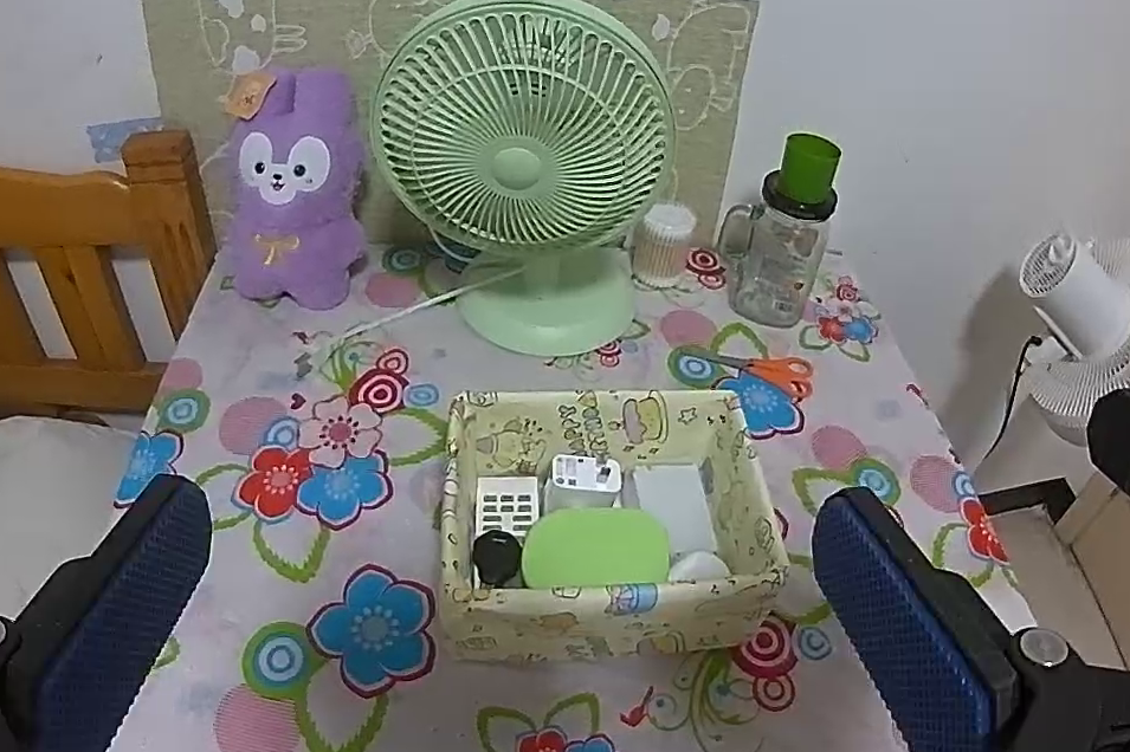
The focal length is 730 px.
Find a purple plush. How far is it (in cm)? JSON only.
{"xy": [297, 239], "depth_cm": 65.1}
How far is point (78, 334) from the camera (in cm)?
80.8
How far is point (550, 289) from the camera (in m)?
0.689
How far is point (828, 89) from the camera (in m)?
0.701
